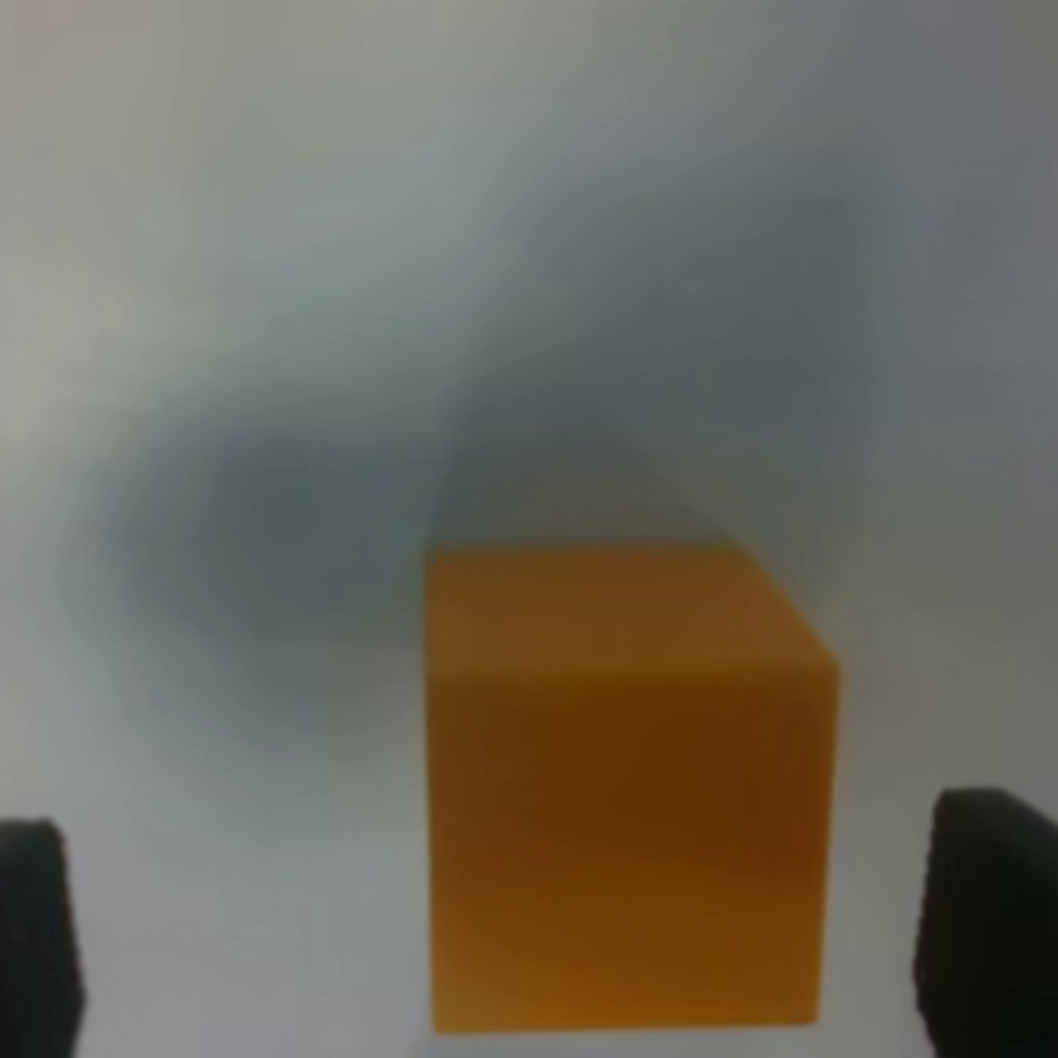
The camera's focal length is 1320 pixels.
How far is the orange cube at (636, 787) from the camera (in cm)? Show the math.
Real span ≈ 3.9 cm
Endpoints: (427, 791), (831, 784)
Span in pixels = √((831 − 427)² + (791 − 784)²) = 404 px
Depth = focal length × real span ÷ span in pixels = 1320 × 3.9 ÷ 404 = 12.7 cm
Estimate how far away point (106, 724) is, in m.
0.170
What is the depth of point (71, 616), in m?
0.166
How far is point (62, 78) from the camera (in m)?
0.150
